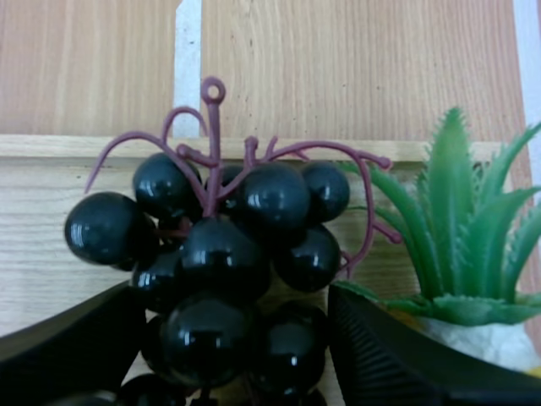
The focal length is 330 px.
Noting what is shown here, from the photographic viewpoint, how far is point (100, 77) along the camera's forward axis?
0.15 meters

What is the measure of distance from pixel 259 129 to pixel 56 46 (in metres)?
0.10

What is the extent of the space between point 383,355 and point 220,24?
0.498 feet

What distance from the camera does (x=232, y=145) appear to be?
0.12m

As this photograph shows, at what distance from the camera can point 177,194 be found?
94mm

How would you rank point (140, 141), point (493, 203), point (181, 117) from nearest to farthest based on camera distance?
point (493, 203)
point (140, 141)
point (181, 117)

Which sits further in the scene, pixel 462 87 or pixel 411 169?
pixel 462 87

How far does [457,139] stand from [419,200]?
23 mm

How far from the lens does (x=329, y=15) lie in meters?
0.15

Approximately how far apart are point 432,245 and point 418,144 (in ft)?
0.16

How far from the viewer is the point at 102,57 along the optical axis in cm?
15.0

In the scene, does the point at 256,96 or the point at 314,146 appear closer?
the point at 314,146

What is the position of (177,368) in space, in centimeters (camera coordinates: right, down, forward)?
(-2.2, 3.7, 7.4)

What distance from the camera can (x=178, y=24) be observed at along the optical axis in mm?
152

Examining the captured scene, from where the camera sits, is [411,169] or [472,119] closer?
[411,169]

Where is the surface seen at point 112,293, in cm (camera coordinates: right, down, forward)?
(-4.8, 2.6, 9.9)

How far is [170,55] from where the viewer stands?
5.94 inches

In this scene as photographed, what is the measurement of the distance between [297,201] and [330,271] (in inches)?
1.01

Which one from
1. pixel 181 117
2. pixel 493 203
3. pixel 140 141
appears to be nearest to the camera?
pixel 493 203

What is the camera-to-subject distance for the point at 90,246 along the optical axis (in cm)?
8.7

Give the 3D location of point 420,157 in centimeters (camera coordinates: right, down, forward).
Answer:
(5.6, -1.9, 12.4)

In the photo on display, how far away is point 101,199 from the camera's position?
90 mm
